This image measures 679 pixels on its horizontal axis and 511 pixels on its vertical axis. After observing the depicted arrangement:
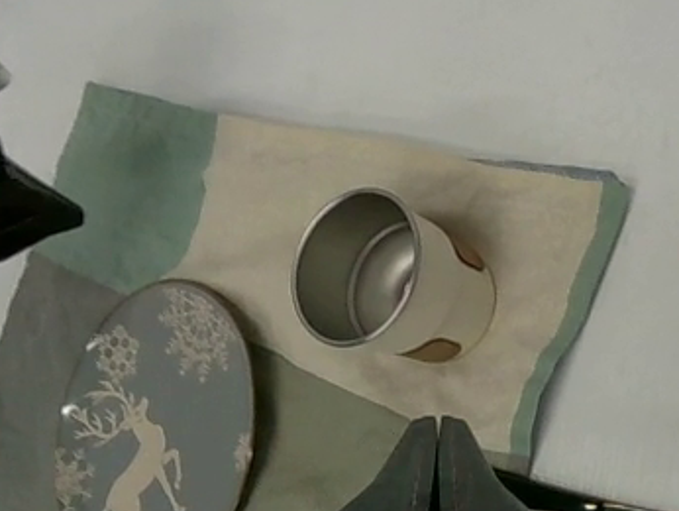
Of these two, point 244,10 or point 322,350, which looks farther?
point 244,10

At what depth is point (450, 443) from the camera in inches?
4.86

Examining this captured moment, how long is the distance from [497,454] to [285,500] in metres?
0.142

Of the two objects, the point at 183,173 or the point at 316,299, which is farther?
the point at 183,173

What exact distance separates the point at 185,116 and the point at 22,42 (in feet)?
1.159

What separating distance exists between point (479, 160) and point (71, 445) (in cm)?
38.5

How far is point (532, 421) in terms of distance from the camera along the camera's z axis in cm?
36.7

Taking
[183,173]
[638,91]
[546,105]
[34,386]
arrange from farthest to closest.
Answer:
1. [34,386]
2. [183,173]
3. [546,105]
4. [638,91]

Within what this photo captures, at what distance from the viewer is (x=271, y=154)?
0.543 meters

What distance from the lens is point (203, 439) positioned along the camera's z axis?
0.512 m

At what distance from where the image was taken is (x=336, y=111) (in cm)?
53.3

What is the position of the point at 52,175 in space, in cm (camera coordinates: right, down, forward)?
(-26.2, -7.0, 76.0)

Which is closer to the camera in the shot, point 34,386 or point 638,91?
point 638,91

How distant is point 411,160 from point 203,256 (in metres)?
0.190

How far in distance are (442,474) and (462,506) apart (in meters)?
0.013

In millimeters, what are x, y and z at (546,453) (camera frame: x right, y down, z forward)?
(102, 97, 363)

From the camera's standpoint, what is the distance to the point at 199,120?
61.3 centimetres

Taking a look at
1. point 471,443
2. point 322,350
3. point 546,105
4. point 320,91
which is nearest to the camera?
point 471,443

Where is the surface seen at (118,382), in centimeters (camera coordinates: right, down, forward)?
(-16.3, 9.5, 58.9)

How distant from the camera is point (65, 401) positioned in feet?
2.049

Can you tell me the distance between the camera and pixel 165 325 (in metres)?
0.570

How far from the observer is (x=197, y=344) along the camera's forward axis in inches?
21.34

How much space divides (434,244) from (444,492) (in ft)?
0.865
